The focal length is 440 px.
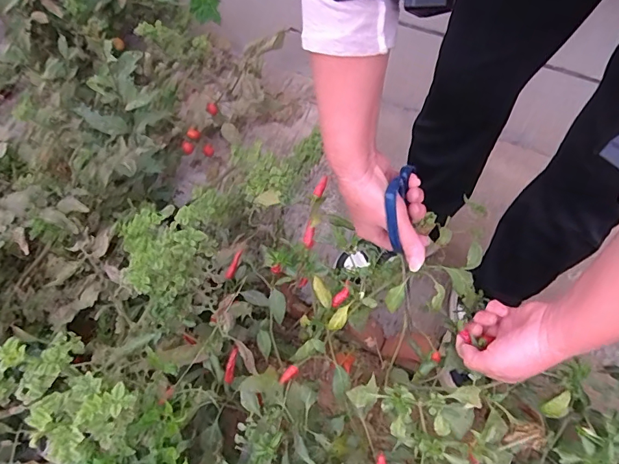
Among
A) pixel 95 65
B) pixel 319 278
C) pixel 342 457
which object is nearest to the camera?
pixel 342 457

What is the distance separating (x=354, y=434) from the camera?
424 millimetres

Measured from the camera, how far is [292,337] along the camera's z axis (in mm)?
845

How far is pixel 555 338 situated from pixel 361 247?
0.19m

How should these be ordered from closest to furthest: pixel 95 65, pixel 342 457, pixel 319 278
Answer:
1. pixel 342 457
2. pixel 319 278
3. pixel 95 65

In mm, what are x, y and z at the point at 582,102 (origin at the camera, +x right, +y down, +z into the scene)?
(586, -279, 945)

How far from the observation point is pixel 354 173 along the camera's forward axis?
37.9 cm

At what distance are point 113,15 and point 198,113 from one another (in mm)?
412

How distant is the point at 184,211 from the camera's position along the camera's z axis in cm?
43.2

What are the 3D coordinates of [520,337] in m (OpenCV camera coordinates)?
(0.182, 0.092, 0.382)

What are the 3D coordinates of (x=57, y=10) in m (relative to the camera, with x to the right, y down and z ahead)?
(-0.551, -0.485, 0.964)

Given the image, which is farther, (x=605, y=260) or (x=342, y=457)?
(x=342, y=457)

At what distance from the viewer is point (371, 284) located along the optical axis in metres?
0.48

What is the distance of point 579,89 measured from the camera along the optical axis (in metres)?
0.94

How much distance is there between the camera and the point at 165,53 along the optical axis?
85.7cm

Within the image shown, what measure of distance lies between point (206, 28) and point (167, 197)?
0.45m

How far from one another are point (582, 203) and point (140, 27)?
2.434ft

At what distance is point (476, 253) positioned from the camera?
0.45m

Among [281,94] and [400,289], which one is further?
[281,94]

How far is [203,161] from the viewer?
3.397 ft

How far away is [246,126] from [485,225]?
2.011 ft

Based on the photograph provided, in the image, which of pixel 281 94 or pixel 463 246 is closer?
pixel 463 246

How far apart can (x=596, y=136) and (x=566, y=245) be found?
17.5cm
